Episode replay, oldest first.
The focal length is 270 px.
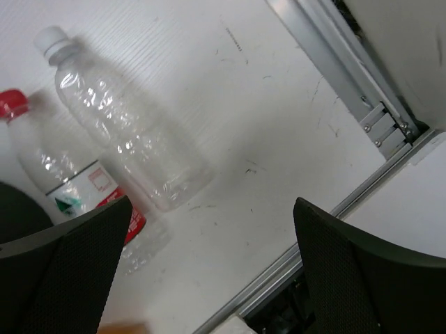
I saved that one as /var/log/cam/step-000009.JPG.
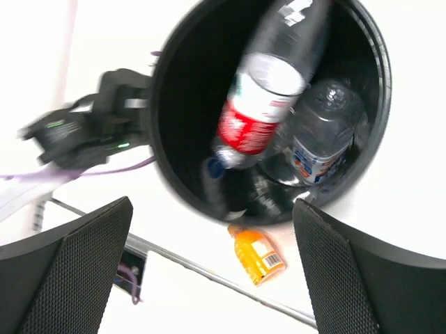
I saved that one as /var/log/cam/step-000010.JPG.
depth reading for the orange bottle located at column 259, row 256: 45.2 cm
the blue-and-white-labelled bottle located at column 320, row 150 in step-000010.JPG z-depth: 34.3 cm
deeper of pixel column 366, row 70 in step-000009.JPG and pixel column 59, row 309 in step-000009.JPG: Pixel column 366, row 70 in step-000009.JPG
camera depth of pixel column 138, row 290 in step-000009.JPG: 37.6 cm
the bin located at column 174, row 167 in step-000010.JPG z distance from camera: 30.7 cm
